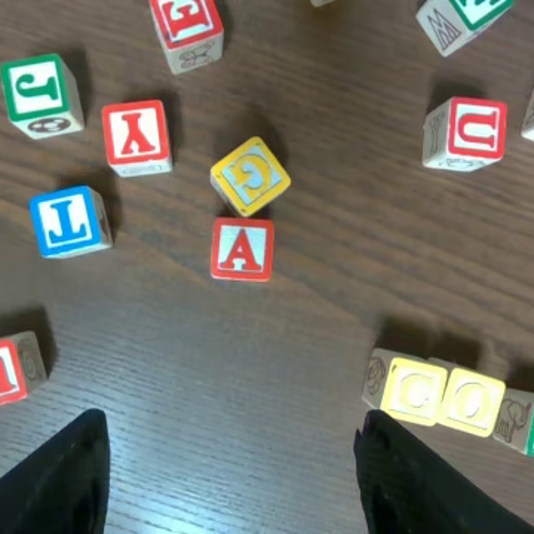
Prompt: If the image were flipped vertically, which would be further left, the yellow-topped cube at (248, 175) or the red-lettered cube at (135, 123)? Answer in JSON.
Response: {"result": "the red-lettered cube"}

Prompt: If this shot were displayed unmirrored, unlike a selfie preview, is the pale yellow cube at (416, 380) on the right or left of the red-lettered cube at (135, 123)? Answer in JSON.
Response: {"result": "right"}

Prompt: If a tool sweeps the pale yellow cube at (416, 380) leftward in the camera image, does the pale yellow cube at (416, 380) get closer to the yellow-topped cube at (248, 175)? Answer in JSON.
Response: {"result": "yes"}

